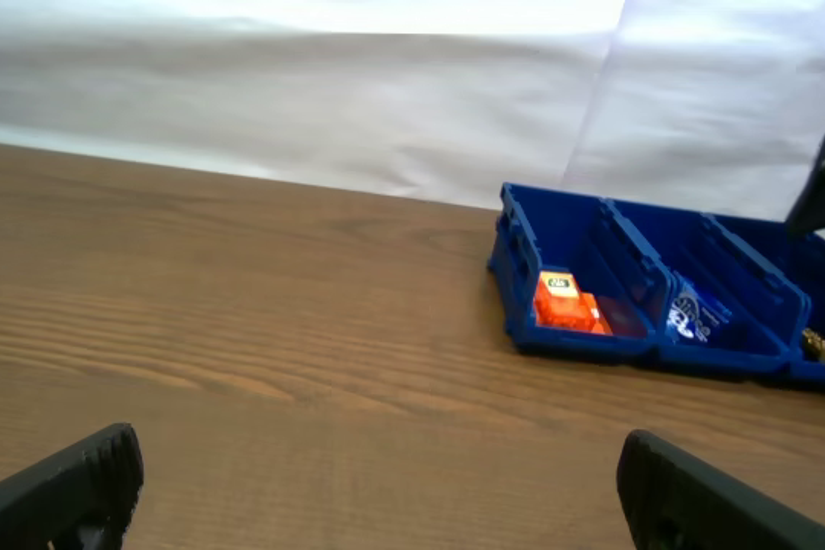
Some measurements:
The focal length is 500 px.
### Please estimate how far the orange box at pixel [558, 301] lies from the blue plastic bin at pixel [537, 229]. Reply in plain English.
The distance is about 11.0 cm.

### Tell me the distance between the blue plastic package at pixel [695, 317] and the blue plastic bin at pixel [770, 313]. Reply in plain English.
Estimated: 4.8 cm.

